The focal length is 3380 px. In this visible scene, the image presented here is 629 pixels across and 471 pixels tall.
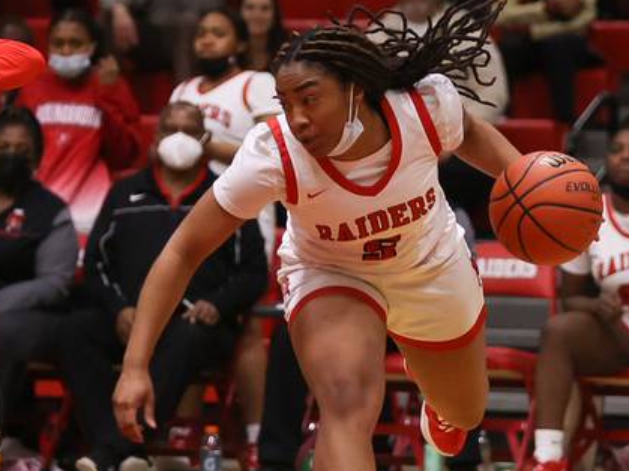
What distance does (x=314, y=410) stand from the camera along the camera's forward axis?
1468cm

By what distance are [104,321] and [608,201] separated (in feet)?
7.16

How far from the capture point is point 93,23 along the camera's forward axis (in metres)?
16.0

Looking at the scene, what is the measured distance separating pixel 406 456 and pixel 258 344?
2.64ft

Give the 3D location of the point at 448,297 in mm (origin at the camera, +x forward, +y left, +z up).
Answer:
(8130, -322, -150)

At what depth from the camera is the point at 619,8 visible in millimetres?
19280

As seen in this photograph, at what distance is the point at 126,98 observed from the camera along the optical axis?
639 inches

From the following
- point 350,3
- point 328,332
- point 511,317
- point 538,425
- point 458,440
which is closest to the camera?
point 328,332

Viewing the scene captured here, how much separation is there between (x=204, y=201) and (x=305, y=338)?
0.40m

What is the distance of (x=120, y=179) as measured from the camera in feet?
48.2

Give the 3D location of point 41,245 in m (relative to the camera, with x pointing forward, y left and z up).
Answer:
(14.57, 1.18, -0.04)

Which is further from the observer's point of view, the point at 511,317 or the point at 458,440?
the point at 511,317

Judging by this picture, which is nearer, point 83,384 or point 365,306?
point 365,306

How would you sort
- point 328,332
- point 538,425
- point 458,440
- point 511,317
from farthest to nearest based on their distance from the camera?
point 511,317
point 538,425
point 458,440
point 328,332

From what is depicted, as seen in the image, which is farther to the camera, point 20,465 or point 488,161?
point 20,465

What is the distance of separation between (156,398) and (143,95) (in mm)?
4799

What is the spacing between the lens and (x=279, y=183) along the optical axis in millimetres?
7589

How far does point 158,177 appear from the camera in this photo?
1441cm

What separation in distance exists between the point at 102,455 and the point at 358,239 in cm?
636

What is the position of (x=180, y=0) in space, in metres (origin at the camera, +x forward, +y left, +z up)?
(18.20, 0.72, 1.26)

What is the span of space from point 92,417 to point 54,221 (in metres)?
0.97

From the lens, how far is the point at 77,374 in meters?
14.2

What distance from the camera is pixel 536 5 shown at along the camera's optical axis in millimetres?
17813
